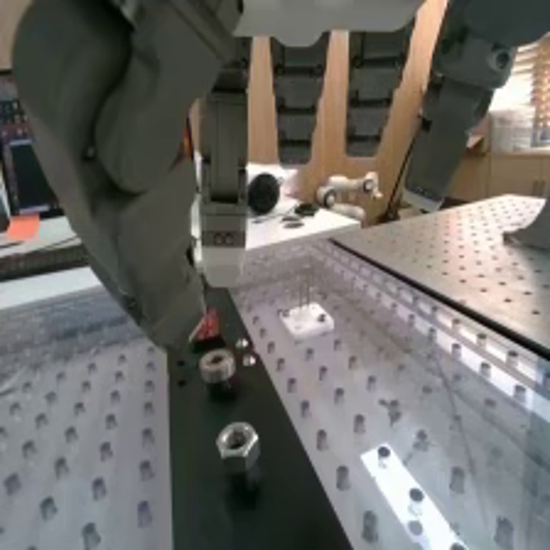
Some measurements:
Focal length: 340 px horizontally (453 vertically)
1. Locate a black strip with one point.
column 205, row 492
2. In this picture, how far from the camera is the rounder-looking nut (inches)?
approx. 9.0 inches
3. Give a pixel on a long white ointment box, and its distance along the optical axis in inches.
not visible
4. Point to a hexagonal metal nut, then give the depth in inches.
column 236, row 440, 6.7 inches
